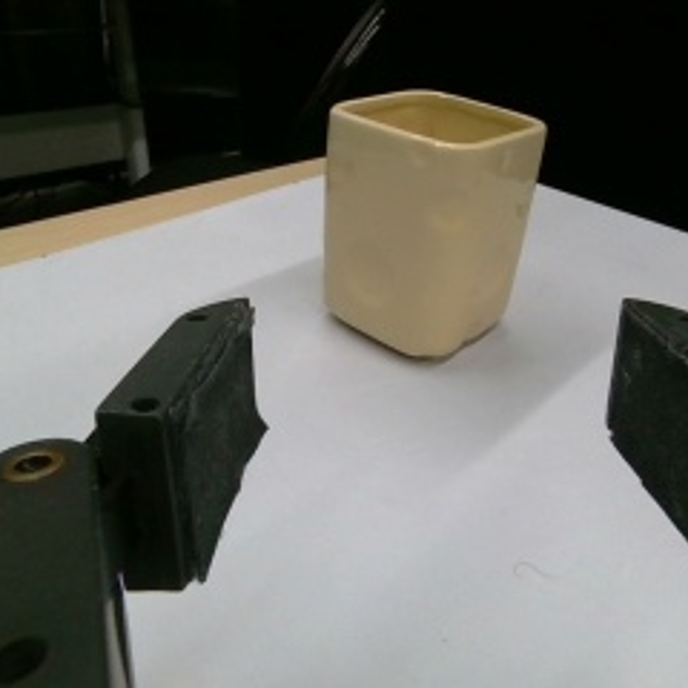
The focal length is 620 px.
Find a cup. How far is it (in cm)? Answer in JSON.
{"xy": [431, 153], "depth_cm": 24.9}
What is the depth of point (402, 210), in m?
0.267
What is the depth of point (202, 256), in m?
0.389
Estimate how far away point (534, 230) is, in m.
0.473
